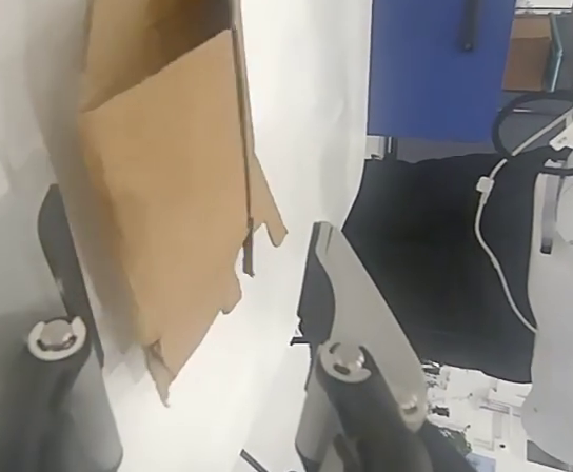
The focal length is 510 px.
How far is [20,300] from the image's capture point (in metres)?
0.138

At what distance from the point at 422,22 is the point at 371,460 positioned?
699 millimetres

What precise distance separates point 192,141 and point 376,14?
0.608 metres

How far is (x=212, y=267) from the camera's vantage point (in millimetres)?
194

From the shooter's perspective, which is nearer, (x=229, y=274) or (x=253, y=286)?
(x=229, y=274)

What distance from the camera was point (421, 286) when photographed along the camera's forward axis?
892 mm

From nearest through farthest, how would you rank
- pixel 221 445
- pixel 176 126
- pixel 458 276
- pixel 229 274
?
pixel 176 126, pixel 229 274, pixel 221 445, pixel 458 276

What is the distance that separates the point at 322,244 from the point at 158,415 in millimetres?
146

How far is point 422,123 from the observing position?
2.502 ft

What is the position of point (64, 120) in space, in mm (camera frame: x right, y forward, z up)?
(-67, 146, 35)

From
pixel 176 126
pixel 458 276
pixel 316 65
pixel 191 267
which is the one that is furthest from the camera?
pixel 458 276

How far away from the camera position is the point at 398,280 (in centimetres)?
91.3

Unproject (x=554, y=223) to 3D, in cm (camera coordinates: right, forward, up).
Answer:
(23.9, 48.7, 1.1)

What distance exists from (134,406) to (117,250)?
0.099 meters

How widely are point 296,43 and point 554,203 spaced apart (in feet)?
0.920

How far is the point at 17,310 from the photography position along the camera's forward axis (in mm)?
137

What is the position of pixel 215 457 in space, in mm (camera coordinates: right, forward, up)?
(-44, 308, -138)

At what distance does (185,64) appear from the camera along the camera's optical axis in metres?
0.148

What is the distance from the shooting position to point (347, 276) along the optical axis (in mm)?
121

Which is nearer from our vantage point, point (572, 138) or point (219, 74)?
point (219, 74)

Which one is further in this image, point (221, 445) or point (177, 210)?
point (221, 445)

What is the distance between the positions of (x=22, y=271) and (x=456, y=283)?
0.808 meters

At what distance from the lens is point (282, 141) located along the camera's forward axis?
0.345 metres
